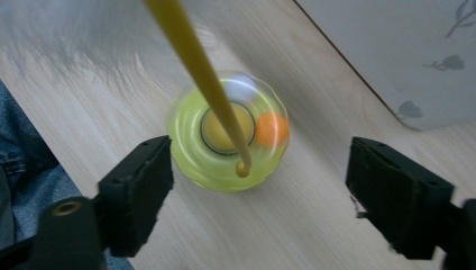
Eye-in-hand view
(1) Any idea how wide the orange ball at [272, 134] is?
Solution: 2.3 centimetres
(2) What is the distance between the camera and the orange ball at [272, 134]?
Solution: 16.8 centimetres
